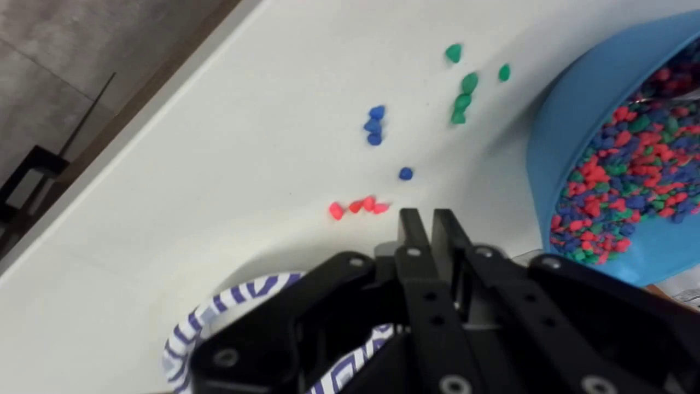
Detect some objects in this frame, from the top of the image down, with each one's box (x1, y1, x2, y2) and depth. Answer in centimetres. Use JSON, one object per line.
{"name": "blue bucket", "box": [527, 10, 700, 286], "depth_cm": 17.7}
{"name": "green pebble", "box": [445, 44, 462, 63], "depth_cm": 20.0}
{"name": "green pebble", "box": [461, 72, 479, 95], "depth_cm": 21.2}
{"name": "green pebble", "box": [454, 94, 471, 112], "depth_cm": 21.7}
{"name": "blue pebble", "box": [369, 105, 385, 120], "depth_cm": 21.3}
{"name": "green pebble", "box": [628, 115, 651, 133], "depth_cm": 21.4}
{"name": "green pebble", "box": [665, 116, 679, 132], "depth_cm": 22.2}
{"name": "blue pebble", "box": [363, 119, 382, 134], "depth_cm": 21.6}
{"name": "red pebble", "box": [615, 130, 632, 147], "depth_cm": 21.4}
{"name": "red pebble", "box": [329, 202, 344, 221], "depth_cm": 24.4}

